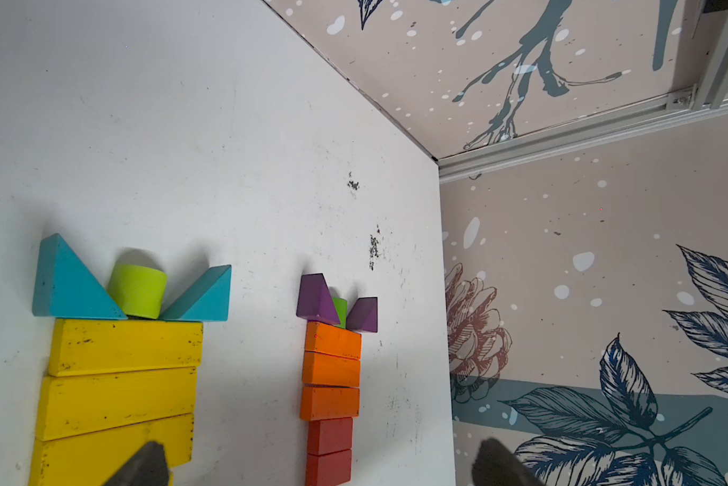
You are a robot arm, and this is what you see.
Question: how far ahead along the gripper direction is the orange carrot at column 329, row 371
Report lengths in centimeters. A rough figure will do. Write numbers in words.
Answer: twenty-three centimetres

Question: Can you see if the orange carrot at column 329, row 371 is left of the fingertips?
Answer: no

